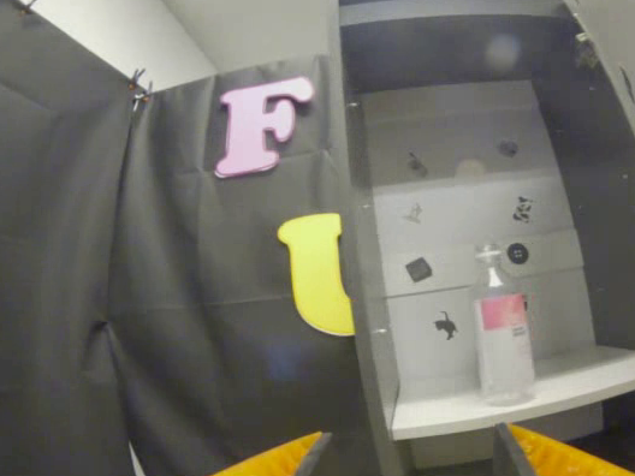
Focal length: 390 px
Depth of the point at (179, 314) minus depth of the grey cabinet at (369, 307)? Report lengths in millimetres. No need to be exact.
Answer:
610 mm
How do the point at (271, 4) and the point at (609, 346) compare, which is closer to the camera?
Answer:
The point at (609, 346)
Tell me how far into the scene the point at (92, 331) sits, measured from the camera. Report lengths in millimetres. No need to be exact.
Answer:
935 mm
Which one is more in the foreground, the point at (177, 178) or the point at (253, 448)?
Answer:
The point at (253, 448)
Is the point at (276, 159) in excess of 500 mm from the lens?
Answer:
Yes
If I drew a straight line from the point at (609, 346) to the grey cabinet at (369, 307), how long would it be? Report lengths in millimetres. No need to be exact.
Answer:
462 mm
In the actual world, the point at (253, 448) is how far from the point at (276, 159)? Report lengths in millimetres. No need to be exact.
Answer:
909 mm
